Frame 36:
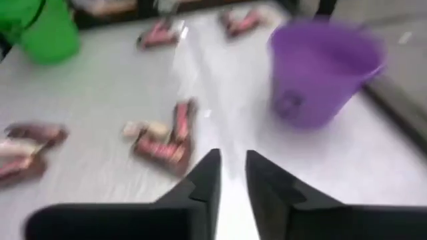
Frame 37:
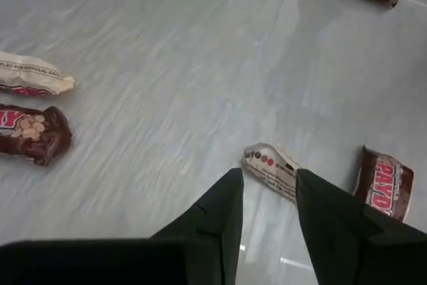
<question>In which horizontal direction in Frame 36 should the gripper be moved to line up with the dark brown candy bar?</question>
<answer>Left.</answer>
